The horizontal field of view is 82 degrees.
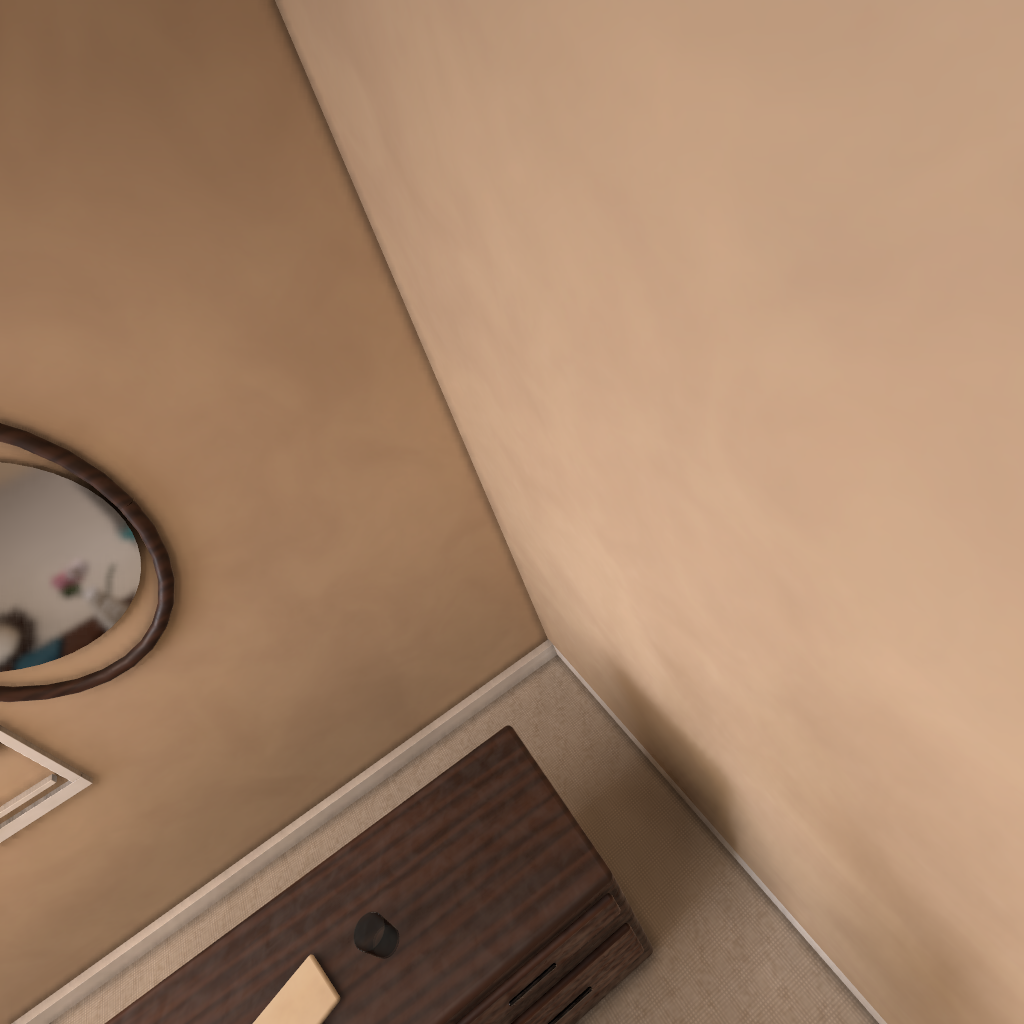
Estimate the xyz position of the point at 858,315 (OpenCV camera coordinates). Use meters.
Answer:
(0.307, -0.174, 0.523)

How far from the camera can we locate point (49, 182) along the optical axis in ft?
4.12

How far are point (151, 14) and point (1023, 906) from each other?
215.4 cm

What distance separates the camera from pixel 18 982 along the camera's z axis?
220.8 centimetres

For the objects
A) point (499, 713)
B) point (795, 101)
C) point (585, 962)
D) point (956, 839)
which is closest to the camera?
point (795, 101)

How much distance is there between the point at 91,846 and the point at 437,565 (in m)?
1.56

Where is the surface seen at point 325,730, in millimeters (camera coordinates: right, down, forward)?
(-757, 887, 2400)

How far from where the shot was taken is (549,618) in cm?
253.8

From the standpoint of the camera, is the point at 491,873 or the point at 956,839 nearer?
the point at 956,839

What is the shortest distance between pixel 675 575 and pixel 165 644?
161.8 cm

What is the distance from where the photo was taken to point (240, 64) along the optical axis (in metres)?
1.32

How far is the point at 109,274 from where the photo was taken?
1379mm

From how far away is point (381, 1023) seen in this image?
4.434ft

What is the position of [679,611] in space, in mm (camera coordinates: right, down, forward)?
(355, 211, 1252)

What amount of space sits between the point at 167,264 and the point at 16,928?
93.06 inches

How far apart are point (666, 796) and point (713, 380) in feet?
6.57

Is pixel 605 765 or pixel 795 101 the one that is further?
pixel 605 765

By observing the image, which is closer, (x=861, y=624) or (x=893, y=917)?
(x=861, y=624)

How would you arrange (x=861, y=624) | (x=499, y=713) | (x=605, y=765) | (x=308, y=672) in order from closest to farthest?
(x=861, y=624), (x=308, y=672), (x=605, y=765), (x=499, y=713)

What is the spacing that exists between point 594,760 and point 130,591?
5.933ft

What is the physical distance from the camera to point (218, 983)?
1513mm

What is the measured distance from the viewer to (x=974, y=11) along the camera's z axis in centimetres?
35.1

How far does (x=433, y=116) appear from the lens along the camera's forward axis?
3.220 ft
